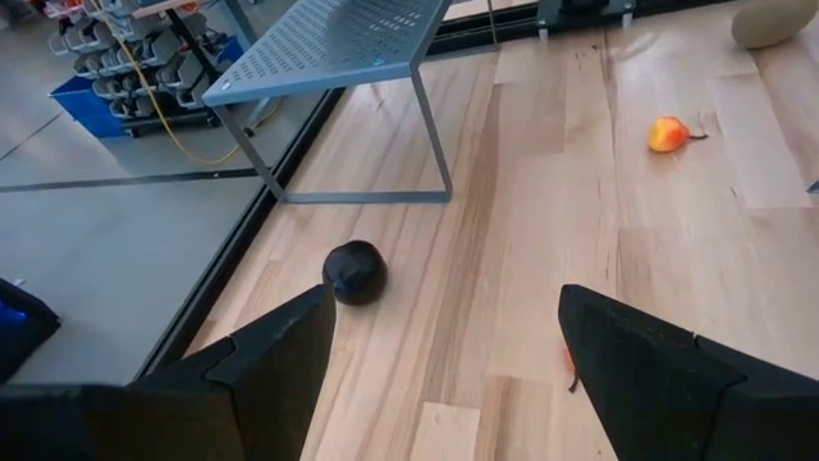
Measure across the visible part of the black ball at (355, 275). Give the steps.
Physical size ≈ 5.6 cm
Opposite edges: (340, 245), (369, 302)
Apparent size = sqrt((369 - 340)^2 + (302 - 245)^2) = 64 px
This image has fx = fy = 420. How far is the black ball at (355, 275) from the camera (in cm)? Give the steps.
Distance = focal length * physical size / apparent size = 420 * 5.6 / 64 = 36.8 cm
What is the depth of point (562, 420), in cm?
26.6
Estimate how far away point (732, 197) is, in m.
0.333
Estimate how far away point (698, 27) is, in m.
0.498
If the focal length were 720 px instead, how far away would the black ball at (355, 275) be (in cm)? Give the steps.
Distance = focal length * physical size / apparent size = 720 * 5.6 / 64 = 63.0 cm
